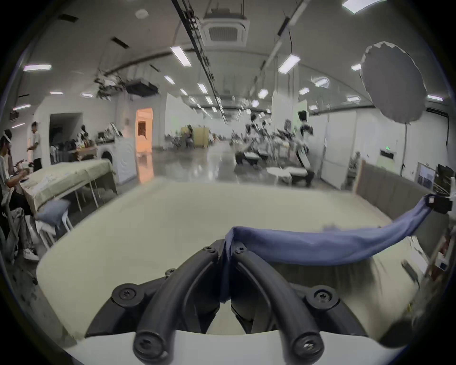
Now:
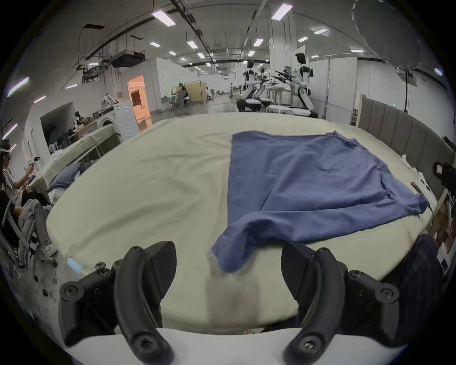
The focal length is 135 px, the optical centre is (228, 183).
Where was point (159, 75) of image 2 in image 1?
[167, 112]
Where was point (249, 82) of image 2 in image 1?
[250, 136]
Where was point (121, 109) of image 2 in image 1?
[122, 144]
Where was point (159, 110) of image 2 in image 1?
[161, 147]
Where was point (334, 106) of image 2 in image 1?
[330, 163]
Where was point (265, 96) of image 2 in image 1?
[264, 148]
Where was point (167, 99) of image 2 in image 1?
[170, 139]
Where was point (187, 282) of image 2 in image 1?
out of view
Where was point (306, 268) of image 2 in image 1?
on the gripper
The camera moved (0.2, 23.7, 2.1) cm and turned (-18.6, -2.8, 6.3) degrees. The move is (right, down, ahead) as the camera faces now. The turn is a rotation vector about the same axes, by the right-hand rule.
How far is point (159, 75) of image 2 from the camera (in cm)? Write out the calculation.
Same point in image 1: (167, 112)
Lens distortion: too large to triangulate
Depth by eye ≈ 477.0 cm
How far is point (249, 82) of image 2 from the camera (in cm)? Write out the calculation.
Same point in image 1: (250, 136)
Lens distortion: too large to triangulate
Depth by eye ≈ 306.4 cm
